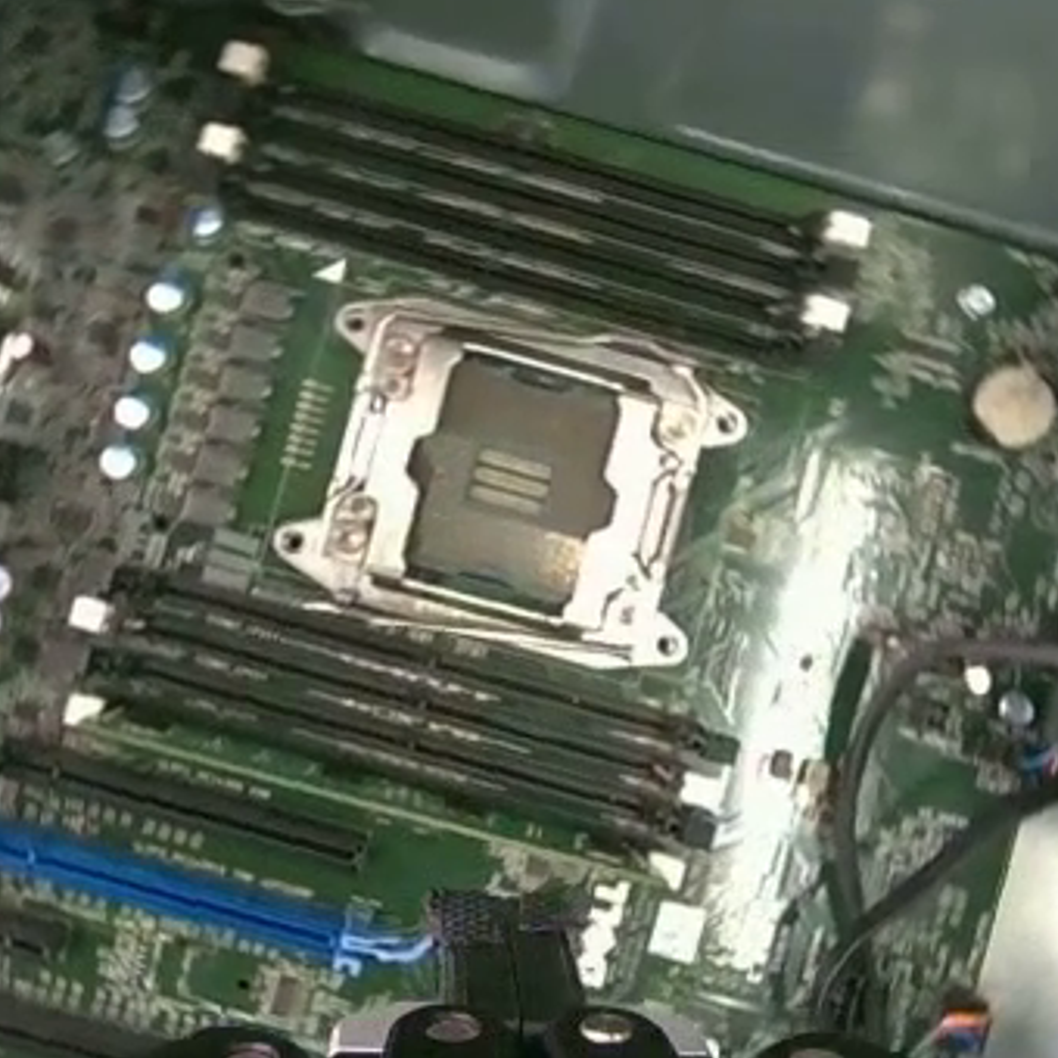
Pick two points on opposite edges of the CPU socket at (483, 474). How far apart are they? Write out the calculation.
Physical size ≈ 8.4 cm
Edge pixels: (344, 444), (682, 517)
Size in pixels = √((682 - 344)² + (517 - 444)²) = 346 px
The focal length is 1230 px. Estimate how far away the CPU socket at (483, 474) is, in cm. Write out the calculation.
Depth = focal length × physical size / size in pixels = 1230 × 8.4 / 346 = 29.9 cm
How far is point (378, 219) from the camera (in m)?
0.304
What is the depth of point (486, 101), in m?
0.307
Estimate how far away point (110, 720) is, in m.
0.295
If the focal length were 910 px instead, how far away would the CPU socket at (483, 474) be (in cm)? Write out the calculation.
Depth = focal length × physical size / size in pixels = 910 × 8.4 / 346 = 22.1 cm
